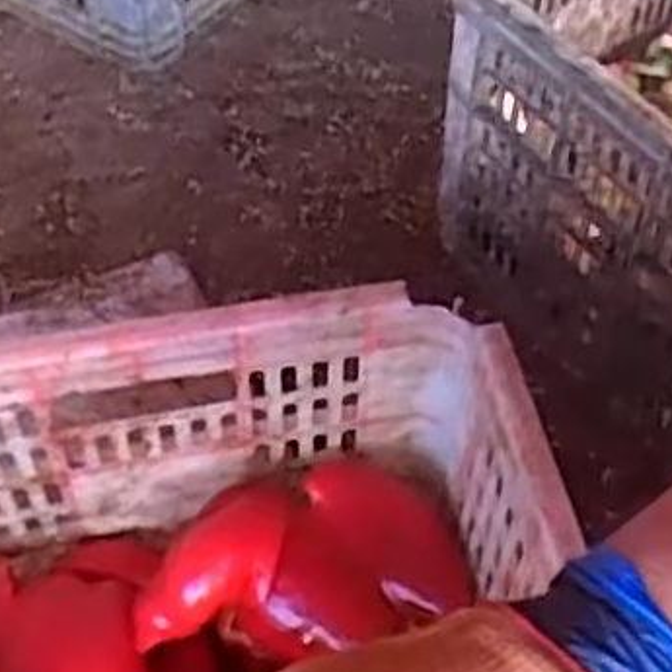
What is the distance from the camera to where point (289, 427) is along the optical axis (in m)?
0.673

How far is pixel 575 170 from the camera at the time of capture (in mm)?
782

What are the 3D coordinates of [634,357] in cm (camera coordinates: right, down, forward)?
(21.7, 1.5, 86.8)

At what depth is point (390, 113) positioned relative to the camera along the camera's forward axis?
42.06 inches

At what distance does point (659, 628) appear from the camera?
29.3 cm

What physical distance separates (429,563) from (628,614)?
373mm

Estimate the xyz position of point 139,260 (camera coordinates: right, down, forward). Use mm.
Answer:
(-156, -62, 964)

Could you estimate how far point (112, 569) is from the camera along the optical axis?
0.707m

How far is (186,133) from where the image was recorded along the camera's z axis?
1049 mm

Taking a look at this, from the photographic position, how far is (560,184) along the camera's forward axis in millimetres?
807

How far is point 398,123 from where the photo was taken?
3.477 feet

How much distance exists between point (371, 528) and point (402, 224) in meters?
0.381

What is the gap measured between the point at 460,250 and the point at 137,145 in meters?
0.301

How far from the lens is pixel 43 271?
96.8 centimetres

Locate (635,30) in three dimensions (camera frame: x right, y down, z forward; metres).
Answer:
(0.259, -0.263, 0.992)

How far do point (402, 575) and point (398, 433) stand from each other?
0.082m

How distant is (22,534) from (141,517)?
0.216 ft
